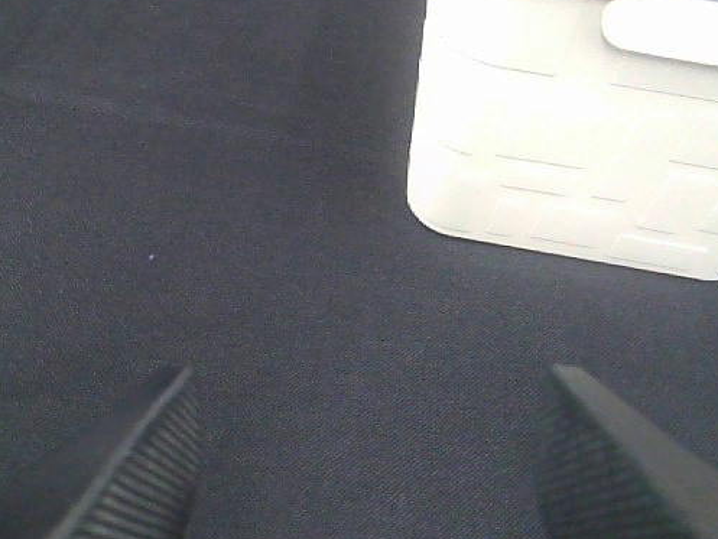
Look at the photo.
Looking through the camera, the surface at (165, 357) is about 393 mm away.
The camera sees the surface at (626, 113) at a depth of 334 mm.
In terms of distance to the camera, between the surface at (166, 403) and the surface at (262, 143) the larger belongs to the surface at (262, 143).
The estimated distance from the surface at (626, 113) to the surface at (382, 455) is 205 mm.
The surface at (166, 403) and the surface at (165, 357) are 295 mm apart.
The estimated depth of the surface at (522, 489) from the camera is 368 mm.
